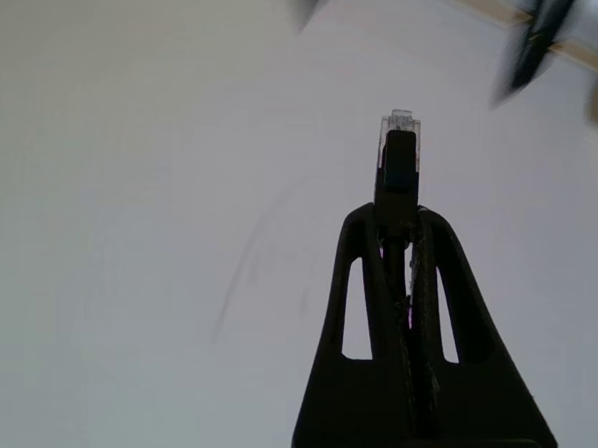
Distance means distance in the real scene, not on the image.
> Tell me the distance between the spot at pixel (82, 77) and the spot at pixel (35, 370).
approximately 24.8 cm
> From the camera, how far is the spot at pixel (202, 299)?
approximately 36.3 cm
> How far from the camera would you say the spot at pixel (82, 77) is?
approximately 42.6 cm
> What's the camera depth reading for the spot at pixel (221, 136)?
approximately 42.8 cm
